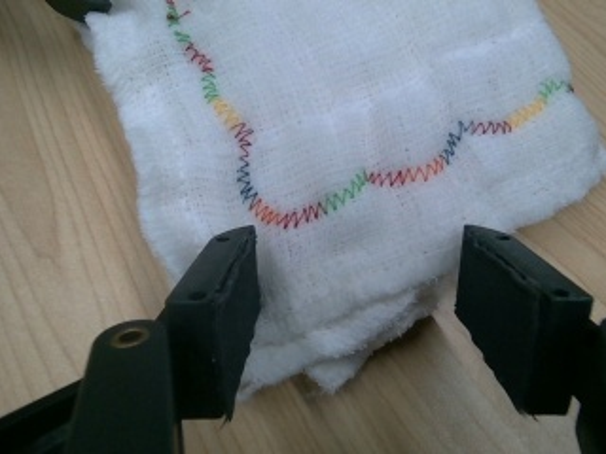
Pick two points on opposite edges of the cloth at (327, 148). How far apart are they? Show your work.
True size ≈ 13.2 cm
Edges: (144, 232), (560, 44)
Size in pixels = √((560 − 144)² + (232 − 44)²) = 457 px
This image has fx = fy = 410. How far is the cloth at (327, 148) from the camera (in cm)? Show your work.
Depth = focal length × true size / size in pixels = 410 × 13.2 / 457 = 11.8 cm
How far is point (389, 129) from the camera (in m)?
0.112
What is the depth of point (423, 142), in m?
0.112
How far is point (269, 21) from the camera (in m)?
0.121
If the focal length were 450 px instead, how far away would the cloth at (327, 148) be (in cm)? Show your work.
Depth = focal length × true size / size in pixels = 450 × 13.2 / 457 = 13.0 cm
